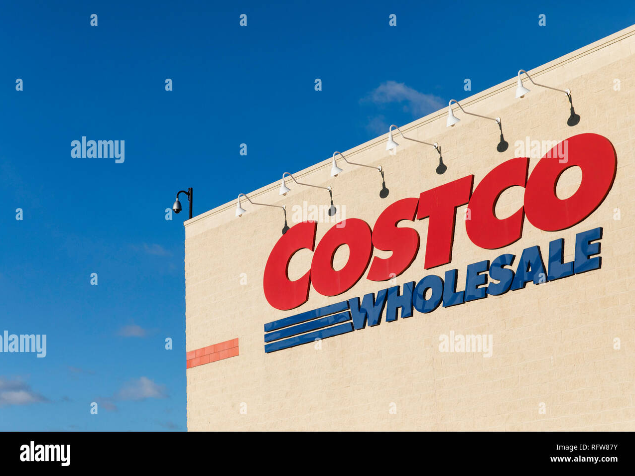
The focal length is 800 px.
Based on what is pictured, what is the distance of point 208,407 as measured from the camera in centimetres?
2822

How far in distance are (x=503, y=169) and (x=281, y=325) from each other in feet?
30.5

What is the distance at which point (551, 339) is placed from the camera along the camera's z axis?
63.1ft

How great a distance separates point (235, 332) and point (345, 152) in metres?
7.46

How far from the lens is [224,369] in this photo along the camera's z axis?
27880mm

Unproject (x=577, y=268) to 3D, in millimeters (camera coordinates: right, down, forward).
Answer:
(6188, 717, 18928)

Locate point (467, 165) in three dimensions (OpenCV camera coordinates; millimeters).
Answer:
(4139, -2001, 21962)

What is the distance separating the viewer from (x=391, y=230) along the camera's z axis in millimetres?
23637

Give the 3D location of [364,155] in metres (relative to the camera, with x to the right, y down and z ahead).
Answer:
(1.47, -2.60, 24.95)

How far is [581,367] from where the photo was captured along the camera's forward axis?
18.6 metres

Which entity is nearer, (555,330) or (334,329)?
(555,330)

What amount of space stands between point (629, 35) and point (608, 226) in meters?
4.64

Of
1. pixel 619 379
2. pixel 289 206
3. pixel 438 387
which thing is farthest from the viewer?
pixel 289 206

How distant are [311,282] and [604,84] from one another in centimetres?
1100

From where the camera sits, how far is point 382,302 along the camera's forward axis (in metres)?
23.4

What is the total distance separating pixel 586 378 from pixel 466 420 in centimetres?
354

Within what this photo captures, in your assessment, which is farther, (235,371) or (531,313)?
(235,371)

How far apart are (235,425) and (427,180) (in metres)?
10.8

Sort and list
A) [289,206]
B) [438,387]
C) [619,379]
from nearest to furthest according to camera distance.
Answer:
[619,379]
[438,387]
[289,206]

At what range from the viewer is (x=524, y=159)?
20.6 m

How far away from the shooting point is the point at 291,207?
26986 millimetres

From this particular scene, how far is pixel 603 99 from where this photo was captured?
1922 cm

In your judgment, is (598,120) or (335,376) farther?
(335,376)
